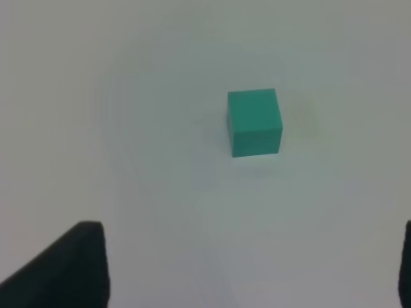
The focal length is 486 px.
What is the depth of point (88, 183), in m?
0.383
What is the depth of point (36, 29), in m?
0.485
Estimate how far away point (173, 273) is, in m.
0.343
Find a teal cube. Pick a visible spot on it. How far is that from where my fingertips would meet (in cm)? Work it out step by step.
Where the fingertips would meet: pixel (259, 236), depth ≈ 12.4 cm
Teal cube: pixel (254, 122), depth ≈ 38.5 cm
Ahead = object depth - fingertip depth = 38.5 - 12.4 = 26.1 cm
Right of the fingertips ≈ 0.4 cm
Down from the fingertips ≈ -2.6 cm
Distance = √(ahead² + right² + down²) = √(26.1² + 0.4² + (-2.6)²) = 26.2 cm
